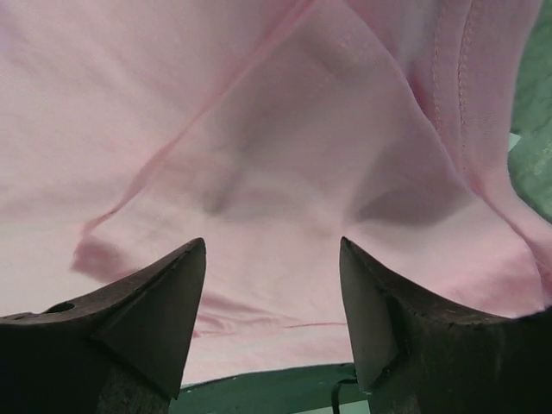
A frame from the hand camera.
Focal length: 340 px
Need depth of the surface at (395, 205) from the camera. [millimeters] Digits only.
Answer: 152
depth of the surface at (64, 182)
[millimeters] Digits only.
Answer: 157
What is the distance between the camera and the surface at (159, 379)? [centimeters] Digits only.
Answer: 9.5
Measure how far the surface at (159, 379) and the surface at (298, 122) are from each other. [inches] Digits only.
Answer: 3.8
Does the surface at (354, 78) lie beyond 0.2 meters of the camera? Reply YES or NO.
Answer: NO
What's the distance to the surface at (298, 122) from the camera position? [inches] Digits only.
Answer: 5.0
